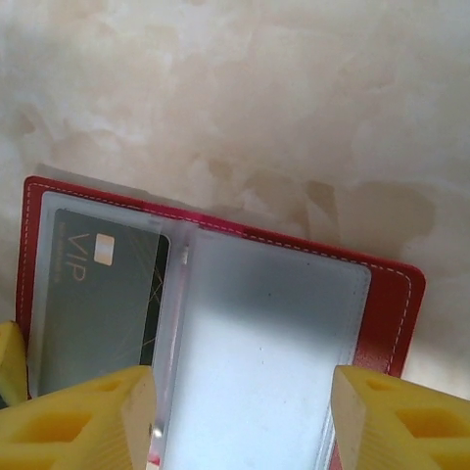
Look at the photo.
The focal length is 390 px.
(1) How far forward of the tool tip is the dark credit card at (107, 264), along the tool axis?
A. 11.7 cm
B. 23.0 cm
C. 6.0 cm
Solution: C
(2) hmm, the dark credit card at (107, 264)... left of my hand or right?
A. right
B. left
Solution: B
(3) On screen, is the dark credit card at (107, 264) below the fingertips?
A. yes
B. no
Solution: B
